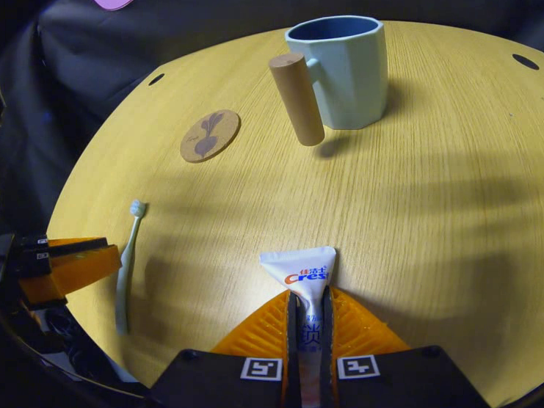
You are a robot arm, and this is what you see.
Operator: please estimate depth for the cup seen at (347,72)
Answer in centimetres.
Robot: 13.8
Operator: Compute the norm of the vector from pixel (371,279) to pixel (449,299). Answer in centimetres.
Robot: 5.8
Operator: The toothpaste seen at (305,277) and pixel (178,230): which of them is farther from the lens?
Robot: pixel (178,230)
